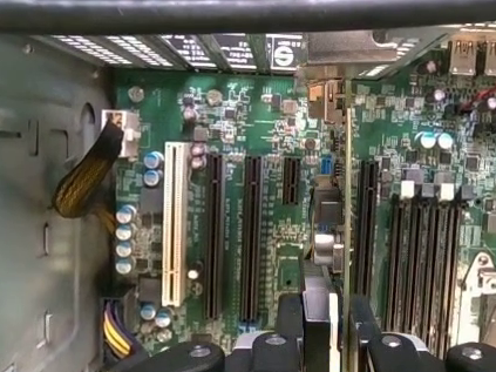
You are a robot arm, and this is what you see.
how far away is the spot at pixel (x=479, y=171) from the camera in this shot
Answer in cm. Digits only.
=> 24.1
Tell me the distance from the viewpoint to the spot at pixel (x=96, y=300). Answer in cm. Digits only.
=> 25.3
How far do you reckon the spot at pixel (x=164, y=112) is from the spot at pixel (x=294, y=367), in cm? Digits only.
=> 18.2
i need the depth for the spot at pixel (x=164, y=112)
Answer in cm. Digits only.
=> 25.3
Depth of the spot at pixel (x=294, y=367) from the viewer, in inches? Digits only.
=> 3.9
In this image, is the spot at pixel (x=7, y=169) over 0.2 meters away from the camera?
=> No.
